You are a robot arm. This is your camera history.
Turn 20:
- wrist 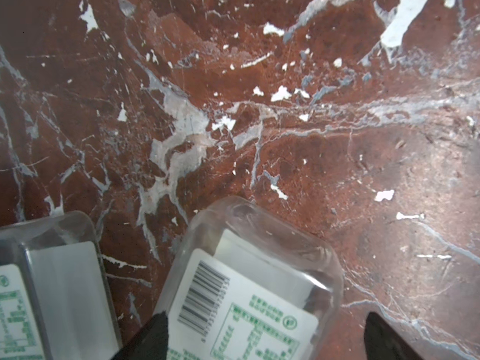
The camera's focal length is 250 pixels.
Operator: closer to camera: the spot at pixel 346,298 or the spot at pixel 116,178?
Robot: The spot at pixel 346,298.
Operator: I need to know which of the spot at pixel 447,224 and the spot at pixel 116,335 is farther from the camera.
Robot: The spot at pixel 116,335.
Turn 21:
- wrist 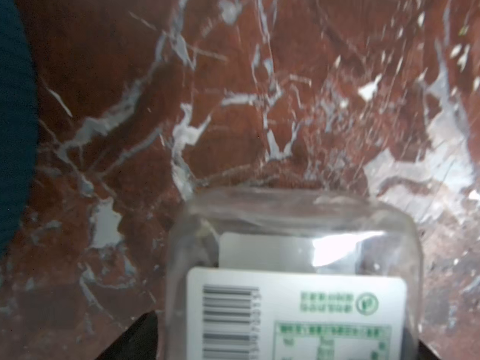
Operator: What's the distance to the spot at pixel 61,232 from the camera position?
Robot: 4.7 inches.
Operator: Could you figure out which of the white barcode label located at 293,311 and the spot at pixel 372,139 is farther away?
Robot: The spot at pixel 372,139.
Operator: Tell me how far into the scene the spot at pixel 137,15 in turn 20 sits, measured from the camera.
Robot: 5.5 inches.
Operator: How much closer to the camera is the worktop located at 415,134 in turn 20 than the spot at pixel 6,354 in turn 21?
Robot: 0.9 inches.
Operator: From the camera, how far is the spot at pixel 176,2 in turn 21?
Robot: 4.1 inches.
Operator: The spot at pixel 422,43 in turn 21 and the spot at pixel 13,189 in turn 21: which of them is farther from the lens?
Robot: The spot at pixel 13,189 in turn 21.
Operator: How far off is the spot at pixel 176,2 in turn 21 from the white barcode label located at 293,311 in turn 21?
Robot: 4.3 inches.
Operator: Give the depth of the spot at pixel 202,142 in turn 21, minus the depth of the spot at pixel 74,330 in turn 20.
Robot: -1.1 inches.
